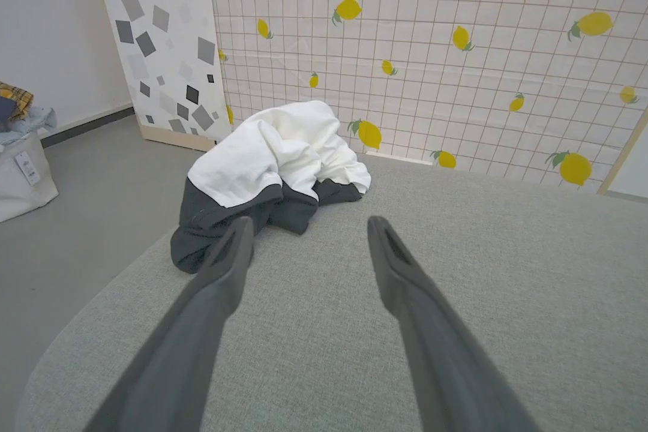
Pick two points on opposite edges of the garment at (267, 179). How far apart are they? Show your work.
Actual size ≈ 23.3 cm
Edges: (172, 236), (340, 137)
Apparent size = √((340 − 172)² + (236 − 137)²) = 195 px
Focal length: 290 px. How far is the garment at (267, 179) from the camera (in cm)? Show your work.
Distance = focal length × actual size ÷ apparent size = 290 × 23.3 ÷ 195 = 34.7 cm
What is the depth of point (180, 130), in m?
1.33
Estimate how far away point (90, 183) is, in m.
1.17
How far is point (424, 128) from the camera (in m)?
0.92
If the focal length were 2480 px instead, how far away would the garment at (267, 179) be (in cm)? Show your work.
Distance = focal length × actual size ÷ apparent size = 2480 × 23.3 ÷ 195 = 296.3 cm
